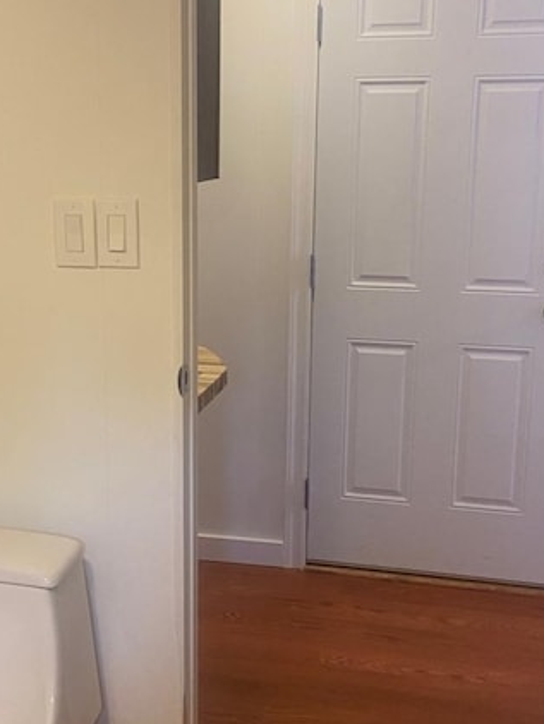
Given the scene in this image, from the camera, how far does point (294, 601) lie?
3.24 m

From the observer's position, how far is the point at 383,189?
3237mm

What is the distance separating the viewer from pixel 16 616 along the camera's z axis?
1.74 m

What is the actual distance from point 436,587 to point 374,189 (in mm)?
1288

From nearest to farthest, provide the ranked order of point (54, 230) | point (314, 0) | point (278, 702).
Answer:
point (54, 230), point (278, 702), point (314, 0)

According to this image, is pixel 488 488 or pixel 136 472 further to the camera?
pixel 488 488

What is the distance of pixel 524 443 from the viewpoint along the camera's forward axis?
3.29m

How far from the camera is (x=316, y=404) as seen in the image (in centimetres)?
341

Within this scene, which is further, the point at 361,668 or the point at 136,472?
the point at 361,668

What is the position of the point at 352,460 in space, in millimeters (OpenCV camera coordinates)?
(262, 324, 3419)

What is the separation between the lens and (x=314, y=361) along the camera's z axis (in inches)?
133

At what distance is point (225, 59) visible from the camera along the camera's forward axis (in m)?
3.25

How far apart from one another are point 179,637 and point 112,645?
132 mm

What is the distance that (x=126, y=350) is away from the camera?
1820 mm

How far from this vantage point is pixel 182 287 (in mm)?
1784

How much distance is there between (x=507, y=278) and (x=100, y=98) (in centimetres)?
180

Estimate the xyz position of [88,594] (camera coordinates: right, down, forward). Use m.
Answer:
(-0.34, 0.43, 1.91)

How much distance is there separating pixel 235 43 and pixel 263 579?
1.71 metres

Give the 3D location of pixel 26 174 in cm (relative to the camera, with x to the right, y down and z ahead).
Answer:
(-43, -33, 179)

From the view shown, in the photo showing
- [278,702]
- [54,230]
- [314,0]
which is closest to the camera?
[54,230]

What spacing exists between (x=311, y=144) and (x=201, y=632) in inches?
59.8

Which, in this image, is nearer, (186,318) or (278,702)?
(186,318)

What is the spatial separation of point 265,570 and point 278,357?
72cm
